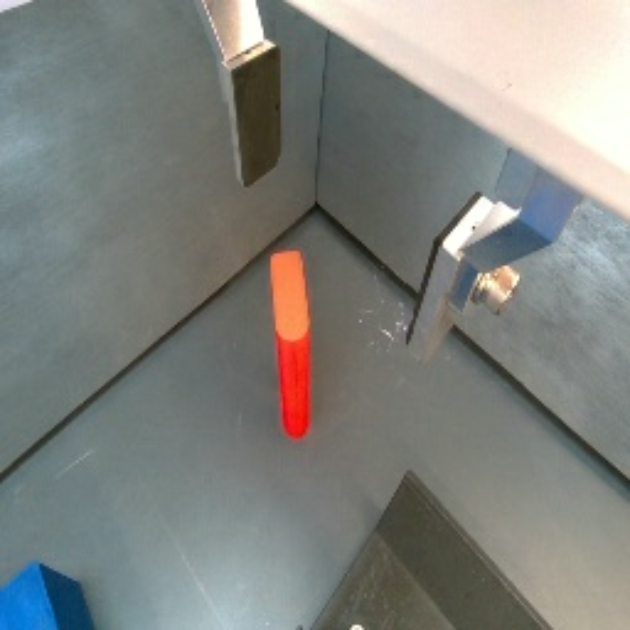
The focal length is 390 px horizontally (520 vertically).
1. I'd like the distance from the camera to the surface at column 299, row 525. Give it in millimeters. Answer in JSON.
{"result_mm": 269}
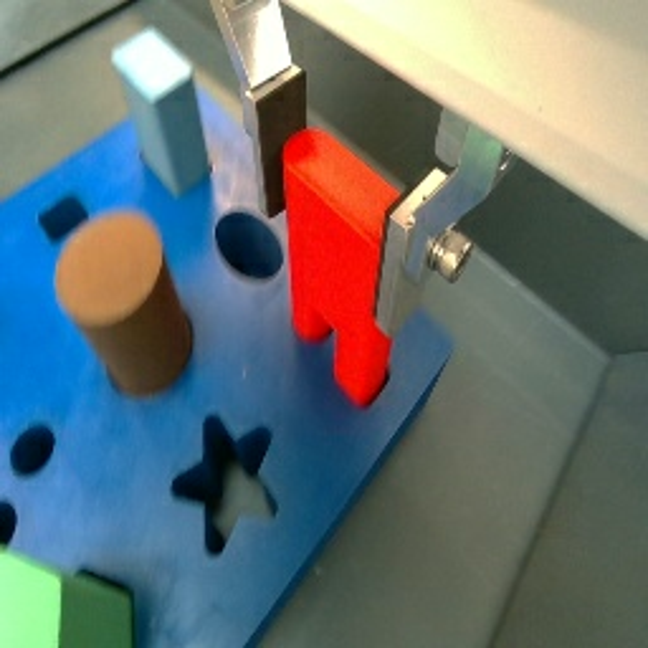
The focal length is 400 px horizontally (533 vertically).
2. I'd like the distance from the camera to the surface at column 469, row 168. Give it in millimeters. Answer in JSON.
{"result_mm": 95}
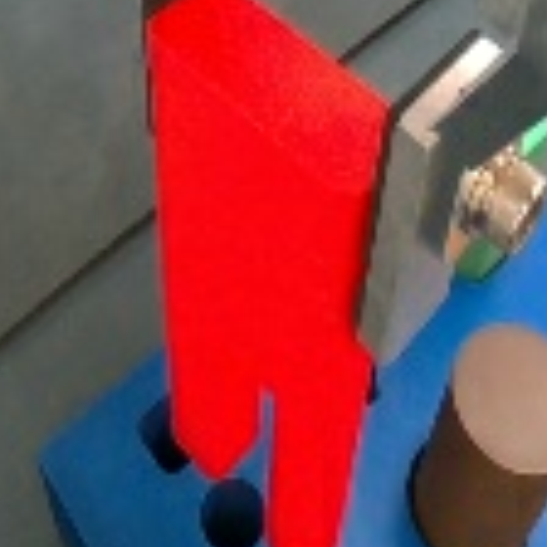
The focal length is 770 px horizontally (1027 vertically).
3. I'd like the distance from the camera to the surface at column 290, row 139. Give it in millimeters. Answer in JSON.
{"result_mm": 127}
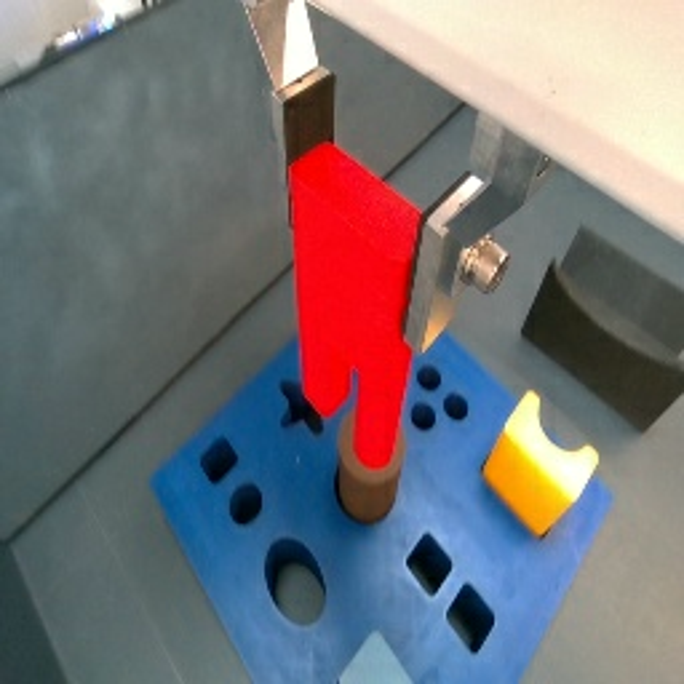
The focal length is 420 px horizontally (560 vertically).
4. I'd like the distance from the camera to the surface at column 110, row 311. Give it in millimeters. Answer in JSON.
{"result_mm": 351}
